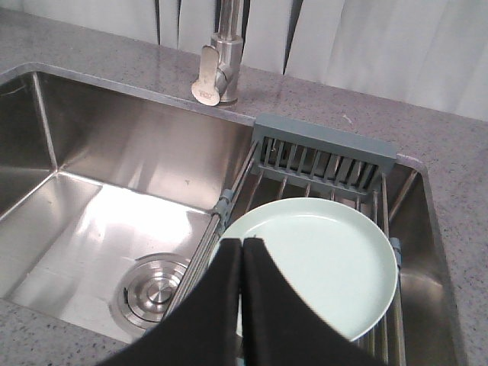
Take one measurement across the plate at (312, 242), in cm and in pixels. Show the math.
True span ≈ 17.0 cm
Edge pixels: (265, 204), (389, 304)
Span in pixels = sqrt((389 - 265)^2 + (304 - 204)^2) = 159 px
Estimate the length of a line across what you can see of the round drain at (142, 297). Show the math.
True span ≈ 11.0 cm
Edge pixels: (131, 322), (163, 254)
Span in pixels = sqrt((163 - 131)^2 + (322 - 254)^2) = 75 px
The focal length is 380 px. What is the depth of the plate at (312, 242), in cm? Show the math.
Distance = focal length * true span / span in pixels = 380 * 17.0 / 159 = 40.6 cm
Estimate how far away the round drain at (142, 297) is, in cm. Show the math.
Distance = focal length * true span / span in pixels = 380 * 11.0 / 75 = 55.7 cm
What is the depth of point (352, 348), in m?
0.064
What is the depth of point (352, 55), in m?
0.613
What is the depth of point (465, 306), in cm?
32.1
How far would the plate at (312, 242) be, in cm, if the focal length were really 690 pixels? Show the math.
Distance = focal length * true span / span in pixels = 690 * 17.0 / 159 = 73.8 cm
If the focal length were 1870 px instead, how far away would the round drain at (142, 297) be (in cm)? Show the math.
Distance = focal length * true span / span in pixels = 1870 * 11.0 / 75 = 274.3 cm
